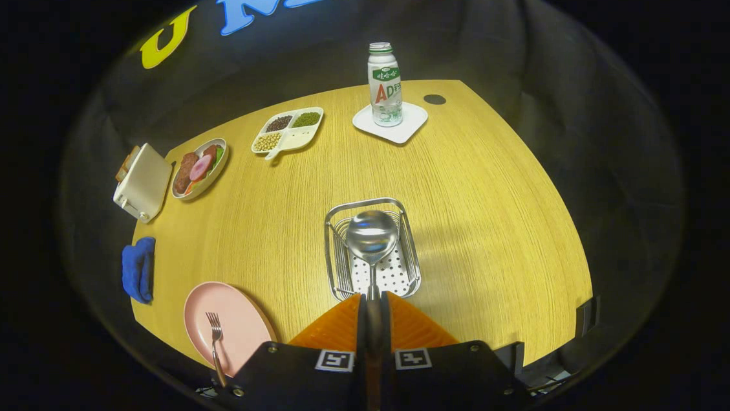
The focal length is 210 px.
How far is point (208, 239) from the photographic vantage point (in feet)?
0.993

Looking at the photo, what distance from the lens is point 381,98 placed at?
1.081ft

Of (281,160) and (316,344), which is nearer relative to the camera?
(316,344)

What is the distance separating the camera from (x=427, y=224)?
0.275 meters

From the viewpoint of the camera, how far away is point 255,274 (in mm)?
262

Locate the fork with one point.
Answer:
[214,333]

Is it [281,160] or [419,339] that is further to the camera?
[281,160]

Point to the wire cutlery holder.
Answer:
(334, 242)

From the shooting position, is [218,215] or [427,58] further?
[427,58]

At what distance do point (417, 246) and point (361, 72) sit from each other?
554mm

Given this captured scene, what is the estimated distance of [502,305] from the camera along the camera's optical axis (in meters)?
0.189

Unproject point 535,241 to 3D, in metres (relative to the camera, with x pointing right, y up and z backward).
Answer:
(0.253, -0.062, -0.229)

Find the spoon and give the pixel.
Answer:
(372, 235)

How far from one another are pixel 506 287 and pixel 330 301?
22.8 cm

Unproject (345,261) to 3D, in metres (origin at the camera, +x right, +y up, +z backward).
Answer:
(-0.025, -0.080, -0.253)

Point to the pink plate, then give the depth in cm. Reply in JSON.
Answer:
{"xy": [240, 320], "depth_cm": 21.5}

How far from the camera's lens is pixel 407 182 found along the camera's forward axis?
0.318 m

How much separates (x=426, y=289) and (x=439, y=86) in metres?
0.592

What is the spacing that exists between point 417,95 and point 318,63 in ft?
0.963

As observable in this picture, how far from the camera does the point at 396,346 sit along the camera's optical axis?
0.075 metres

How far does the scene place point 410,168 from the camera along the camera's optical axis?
1.087 ft
